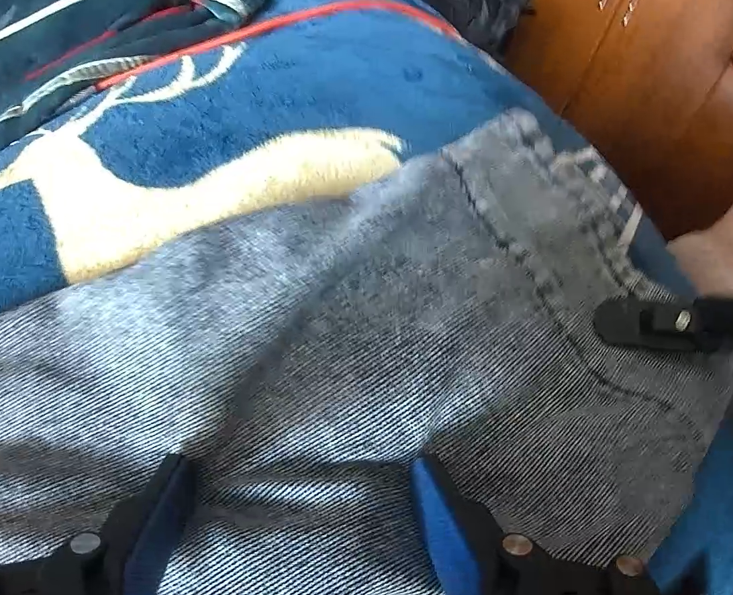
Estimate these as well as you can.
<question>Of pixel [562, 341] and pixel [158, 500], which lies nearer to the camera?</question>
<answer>pixel [158, 500]</answer>
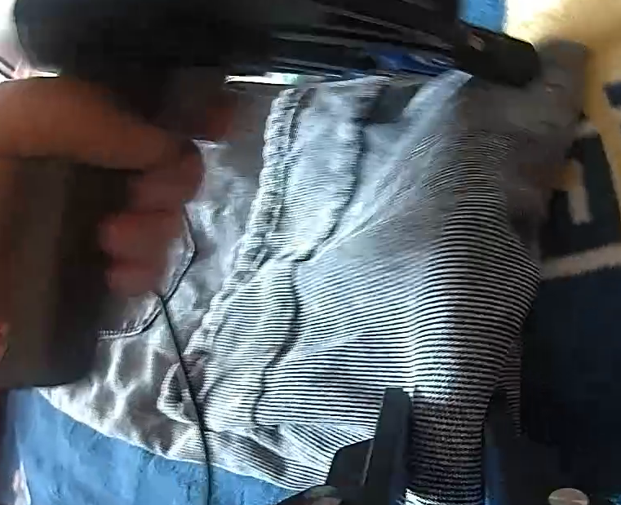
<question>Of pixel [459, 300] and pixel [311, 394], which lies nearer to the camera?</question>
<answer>pixel [459, 300]</answer>
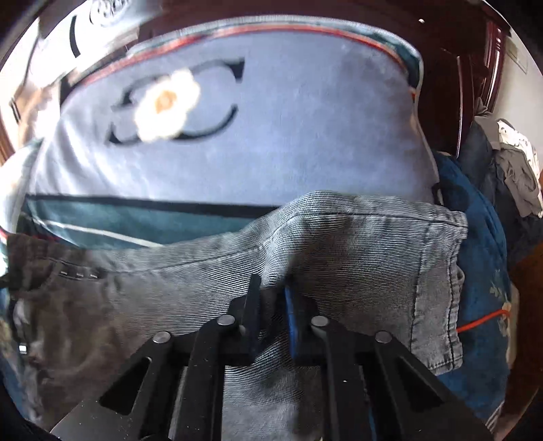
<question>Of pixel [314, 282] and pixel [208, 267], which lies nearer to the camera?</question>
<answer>pixel [314, 282]</answer>
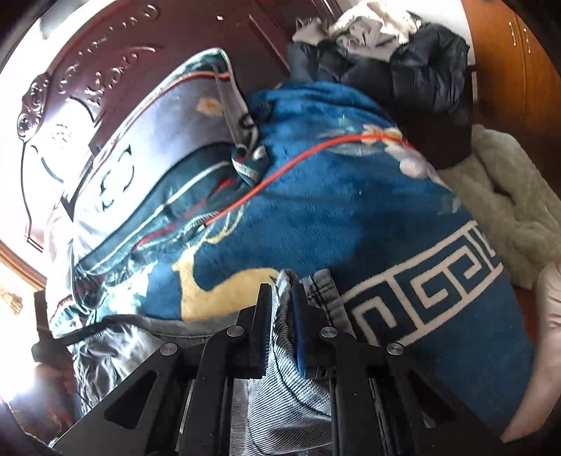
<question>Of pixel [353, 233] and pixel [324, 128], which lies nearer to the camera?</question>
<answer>pixel [353, 233]</answer>
